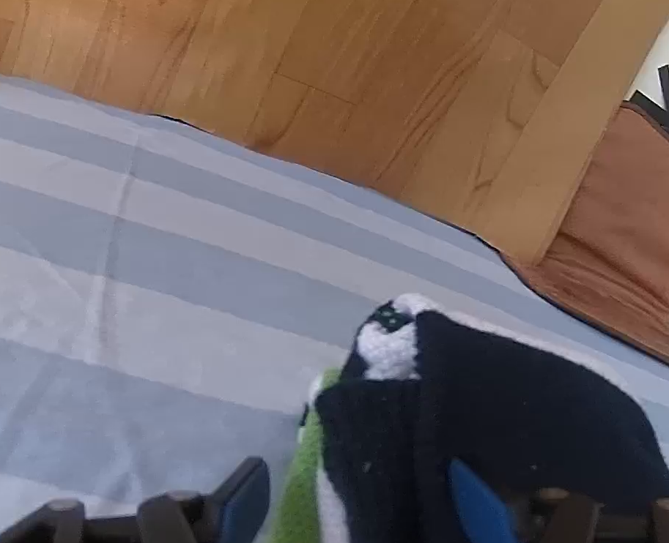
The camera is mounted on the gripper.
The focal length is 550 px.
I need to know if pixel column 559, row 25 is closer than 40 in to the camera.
yes
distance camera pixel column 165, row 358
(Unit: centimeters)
22.5 cm
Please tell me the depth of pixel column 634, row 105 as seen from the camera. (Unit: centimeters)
55.9 cm
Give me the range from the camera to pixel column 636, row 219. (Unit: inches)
24.6 in
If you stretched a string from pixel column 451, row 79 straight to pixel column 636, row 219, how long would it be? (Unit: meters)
0.315 m
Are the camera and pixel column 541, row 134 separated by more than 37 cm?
yes
